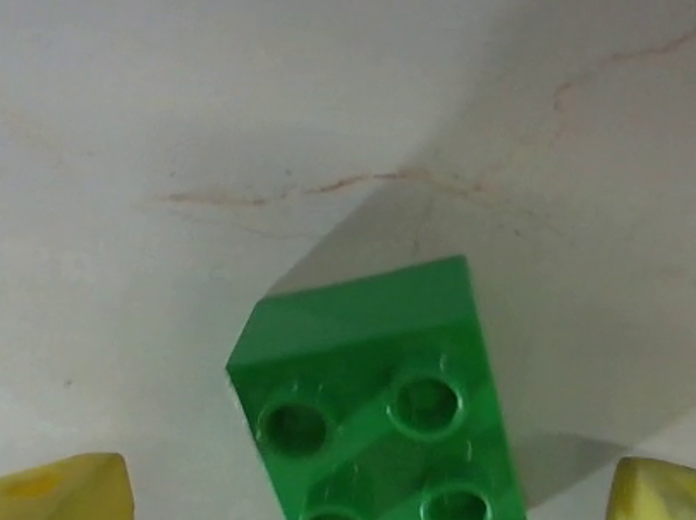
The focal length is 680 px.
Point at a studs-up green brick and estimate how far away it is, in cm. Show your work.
Position in the image: (360, 376)
Edges: (275, 488), (504, 433)
Size in pixels = sqrt((504 - 275)^2 + (488 - 433)^2) = 236 px
True size: about 3.0 cm
Depth = focal length * true size / size in pixels = 680 * 3.0 / 236 = 8.6 cm
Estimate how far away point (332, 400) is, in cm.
8.1
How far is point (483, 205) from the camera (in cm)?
9.2
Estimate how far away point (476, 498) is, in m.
0.09
